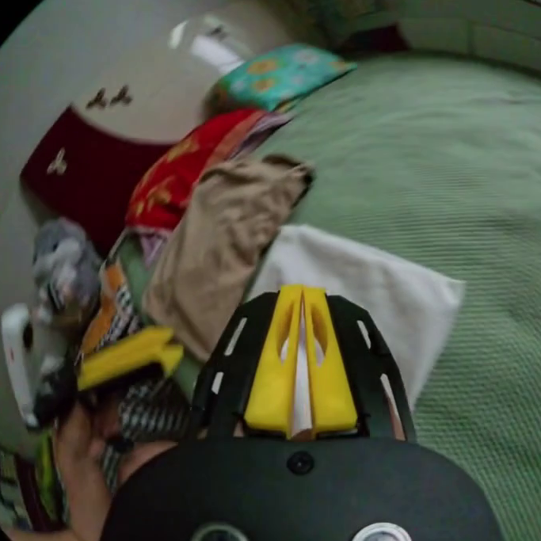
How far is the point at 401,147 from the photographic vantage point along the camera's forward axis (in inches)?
13.37

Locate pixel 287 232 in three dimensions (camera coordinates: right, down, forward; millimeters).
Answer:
(25, -57, 329)

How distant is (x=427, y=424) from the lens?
14.2cm

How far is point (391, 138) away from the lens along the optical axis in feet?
1.208

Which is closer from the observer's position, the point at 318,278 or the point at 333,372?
the point at 333,372

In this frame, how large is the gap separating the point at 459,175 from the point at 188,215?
0.494 metres

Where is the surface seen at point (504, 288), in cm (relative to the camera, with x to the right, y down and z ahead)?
(25.5, 1.2, 15.3)

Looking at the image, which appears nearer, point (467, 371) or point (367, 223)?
point (467, 371)

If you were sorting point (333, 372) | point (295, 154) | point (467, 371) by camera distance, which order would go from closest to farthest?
point (333, 372)
point (467, 371)
point (295, 154)

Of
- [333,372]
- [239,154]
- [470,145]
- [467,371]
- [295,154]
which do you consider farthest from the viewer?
[239,154]

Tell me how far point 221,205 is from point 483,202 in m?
0.433

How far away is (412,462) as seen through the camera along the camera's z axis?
0.033 m

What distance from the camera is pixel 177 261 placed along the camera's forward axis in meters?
0.415

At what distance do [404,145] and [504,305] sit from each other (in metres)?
0.339

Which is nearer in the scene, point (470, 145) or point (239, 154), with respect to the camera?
point (470, 145)

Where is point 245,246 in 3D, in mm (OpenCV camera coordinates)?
(-39, -38, 352)

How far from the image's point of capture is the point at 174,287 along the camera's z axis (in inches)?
15.48

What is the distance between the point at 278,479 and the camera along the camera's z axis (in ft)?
0.120

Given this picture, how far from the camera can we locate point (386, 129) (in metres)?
0.393

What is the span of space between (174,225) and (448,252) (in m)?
0.681

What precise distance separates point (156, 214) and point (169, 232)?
0.076 meters

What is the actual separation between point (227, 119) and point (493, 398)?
3.166 feet

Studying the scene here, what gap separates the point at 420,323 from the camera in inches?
7.70
